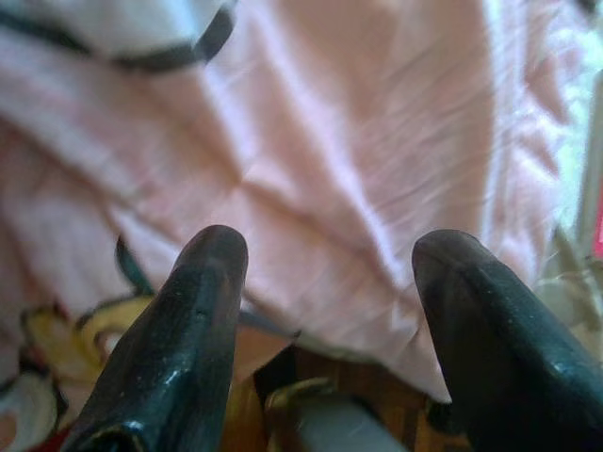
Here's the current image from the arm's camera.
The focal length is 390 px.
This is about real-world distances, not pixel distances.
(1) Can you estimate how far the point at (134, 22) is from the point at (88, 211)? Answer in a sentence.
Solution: The distance from the point at (88, 211) to the point at (134, 22) is 0.094 m.
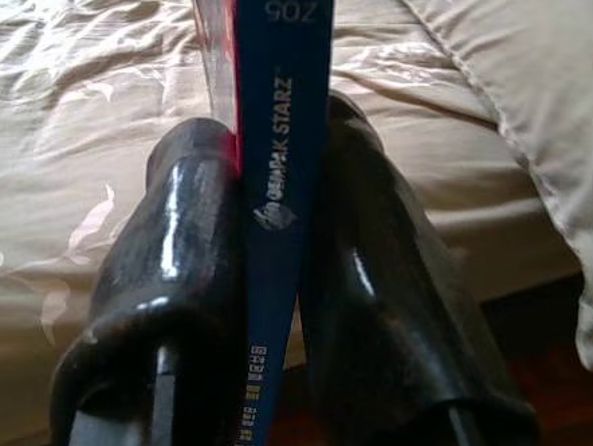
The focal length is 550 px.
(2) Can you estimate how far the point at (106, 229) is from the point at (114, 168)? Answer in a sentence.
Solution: The distance from the point at (114, 168) to the point at (106, 229) is 0.066 m.
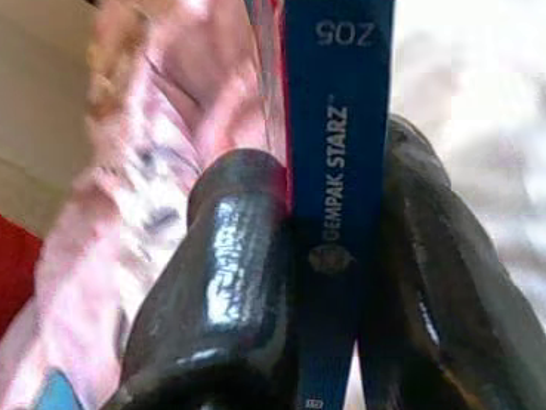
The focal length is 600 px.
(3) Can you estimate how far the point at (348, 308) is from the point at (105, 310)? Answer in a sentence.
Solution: The distance from the point at (105, 310) to the point at (348, 308) is 0.364 m.
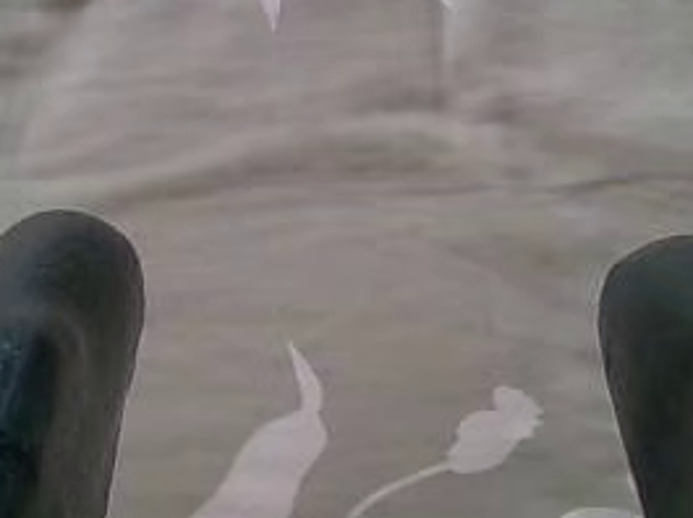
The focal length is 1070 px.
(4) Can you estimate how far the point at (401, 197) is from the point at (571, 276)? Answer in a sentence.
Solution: The distance from the point at (571, 276) to the point at (401, 197) is 0.053 m.
